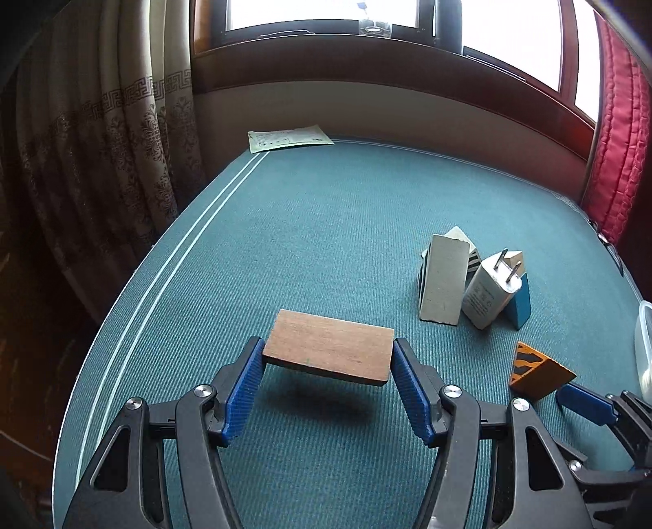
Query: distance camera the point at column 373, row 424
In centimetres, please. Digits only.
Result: 11.4
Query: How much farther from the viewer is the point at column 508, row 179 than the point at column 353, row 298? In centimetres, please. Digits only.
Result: 21.1
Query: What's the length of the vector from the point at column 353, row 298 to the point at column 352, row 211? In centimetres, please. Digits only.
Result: 11.3
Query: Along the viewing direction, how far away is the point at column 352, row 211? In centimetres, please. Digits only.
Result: 25.0
